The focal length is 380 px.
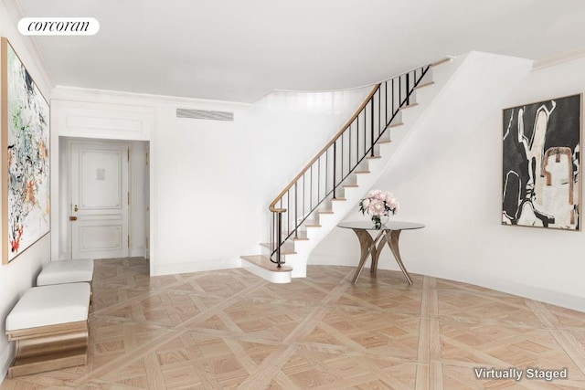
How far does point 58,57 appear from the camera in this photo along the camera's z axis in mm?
4148

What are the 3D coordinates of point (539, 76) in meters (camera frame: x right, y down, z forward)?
(2.91, -1.40, 4.51)

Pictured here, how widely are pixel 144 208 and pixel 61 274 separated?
3.67 meters

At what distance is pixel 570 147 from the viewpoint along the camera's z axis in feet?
13.6

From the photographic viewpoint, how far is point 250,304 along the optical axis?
170 inches

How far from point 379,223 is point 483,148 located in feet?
5.57

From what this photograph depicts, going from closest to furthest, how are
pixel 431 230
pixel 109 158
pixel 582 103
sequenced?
1. pixel 582 103
2. pixel 431 230
3. pixel 109 158

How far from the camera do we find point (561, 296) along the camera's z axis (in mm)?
4258

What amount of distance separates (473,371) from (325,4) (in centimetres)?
293

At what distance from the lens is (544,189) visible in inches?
172

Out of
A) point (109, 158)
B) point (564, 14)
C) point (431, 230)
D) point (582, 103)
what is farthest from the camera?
point (109, 158)

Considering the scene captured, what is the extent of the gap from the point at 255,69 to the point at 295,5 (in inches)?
65.0

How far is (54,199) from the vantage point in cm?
524

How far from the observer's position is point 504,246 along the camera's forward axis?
4.89m

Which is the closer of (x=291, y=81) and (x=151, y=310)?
(x=151, y=310)

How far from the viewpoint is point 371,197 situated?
5227mm

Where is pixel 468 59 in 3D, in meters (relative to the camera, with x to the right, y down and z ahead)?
(1.91, -1.47, 4.16)

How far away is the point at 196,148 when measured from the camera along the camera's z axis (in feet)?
20.0

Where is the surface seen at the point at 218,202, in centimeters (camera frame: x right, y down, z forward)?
(-122, 12, 627)

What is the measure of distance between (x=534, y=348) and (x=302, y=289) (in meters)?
2.61

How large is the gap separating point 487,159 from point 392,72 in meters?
1.73

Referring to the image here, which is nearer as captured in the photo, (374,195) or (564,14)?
(564,14)

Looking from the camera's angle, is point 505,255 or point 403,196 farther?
point 403,196
